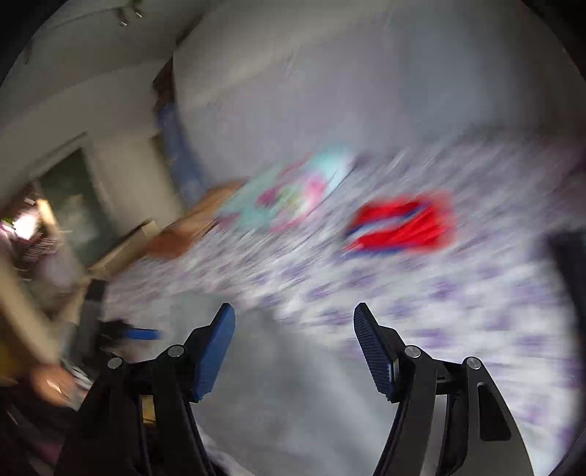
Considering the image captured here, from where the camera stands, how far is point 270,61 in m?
0.681

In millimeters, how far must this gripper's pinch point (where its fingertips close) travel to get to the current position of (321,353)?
186

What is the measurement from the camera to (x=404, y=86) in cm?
52.5

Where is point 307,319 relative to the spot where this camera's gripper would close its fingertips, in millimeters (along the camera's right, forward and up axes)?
(20, 227, -76)

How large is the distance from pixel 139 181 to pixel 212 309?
172.1cm

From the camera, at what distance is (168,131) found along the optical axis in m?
1.300

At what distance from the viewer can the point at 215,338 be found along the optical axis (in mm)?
90

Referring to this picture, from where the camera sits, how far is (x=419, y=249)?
38.6 centimetres

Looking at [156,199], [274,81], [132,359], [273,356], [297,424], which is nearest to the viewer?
[297,424]

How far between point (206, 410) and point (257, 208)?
0.567 metres

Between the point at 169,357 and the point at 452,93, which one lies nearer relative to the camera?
the point at 169,357

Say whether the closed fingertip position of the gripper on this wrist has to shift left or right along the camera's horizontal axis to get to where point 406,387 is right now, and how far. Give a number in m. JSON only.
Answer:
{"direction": "right", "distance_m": 0.037}

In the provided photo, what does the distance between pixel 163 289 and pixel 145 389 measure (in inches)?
25.19

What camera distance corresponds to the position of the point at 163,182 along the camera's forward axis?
1.645 m

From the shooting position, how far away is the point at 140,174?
147.4 centimetres

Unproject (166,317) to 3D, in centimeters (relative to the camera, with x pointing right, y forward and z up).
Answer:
(-26.8, 40.2, -14.0)

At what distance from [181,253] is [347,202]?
622 mm

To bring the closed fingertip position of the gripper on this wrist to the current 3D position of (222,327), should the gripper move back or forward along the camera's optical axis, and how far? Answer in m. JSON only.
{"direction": "back", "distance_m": 0.030}

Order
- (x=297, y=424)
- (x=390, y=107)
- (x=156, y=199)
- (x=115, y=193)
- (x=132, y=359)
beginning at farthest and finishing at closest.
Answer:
1. (x=156, y=199)
2. (x=115, y=193)
3. (x=390, y=107)
4. (x=132, y=359)
5. (x=297, y=424)

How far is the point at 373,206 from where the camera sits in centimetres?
51.1

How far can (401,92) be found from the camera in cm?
55.0

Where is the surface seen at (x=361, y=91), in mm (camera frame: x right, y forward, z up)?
(237, 633, 565)

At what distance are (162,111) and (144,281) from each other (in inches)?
52.84

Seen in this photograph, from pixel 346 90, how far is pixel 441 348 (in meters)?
0.829

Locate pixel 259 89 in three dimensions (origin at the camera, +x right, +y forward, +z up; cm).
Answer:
(-15.1, 78.2, 69.4)

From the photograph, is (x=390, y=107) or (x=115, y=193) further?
(x=115, y=193)

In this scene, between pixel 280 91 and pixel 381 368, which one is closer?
pixel 381 368
